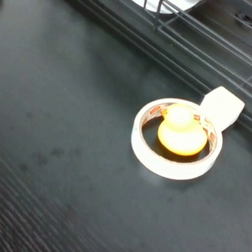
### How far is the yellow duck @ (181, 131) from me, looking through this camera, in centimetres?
Maybe 47.3 cm.

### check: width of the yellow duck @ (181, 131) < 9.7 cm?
Yes.

